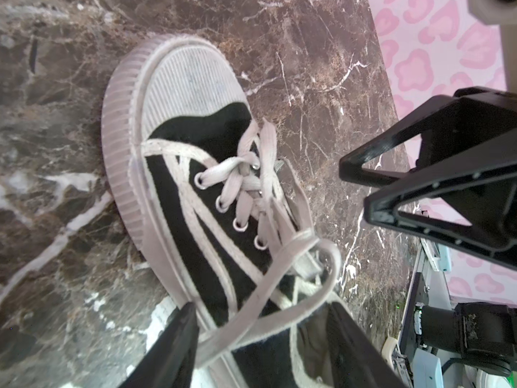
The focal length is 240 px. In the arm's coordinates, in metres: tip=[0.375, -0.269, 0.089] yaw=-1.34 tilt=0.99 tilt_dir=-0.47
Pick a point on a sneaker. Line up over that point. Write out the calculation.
Sneaker: at (225, 239)
Where the gripper would land: (244, 313)
Gap right in the picture: about 0.005 m, ignoring height (the point only appears left of the landing spot because of the viewpoint)
Gap up in the picture: about 0.027 m
Picture right, in the arm's axes = (cos(yaw), sin(yaw)) = (cos(-1.34), sin(-1.34)) = (0.229, -0.973)
Picture up, in the arm's axes = (-sin(yaw), cos(yaw)) = (0.973, 0.229)
Move = gap right * picture right + gap up * picture up = 0.005 * (0.229, -0.973) + 0.027 * (0.973, 0.229) = (0.027, 0.001) m
Target = tip + move = (0.375, -0.269) + (0.027, 0.001) = (0.402, -0.268) m
Length of the move = sqrt(0.027^2 + 0.001^2) = 0.027 m
Lined up already (within 0.02 m)? 0.027 >= 0.02, so no
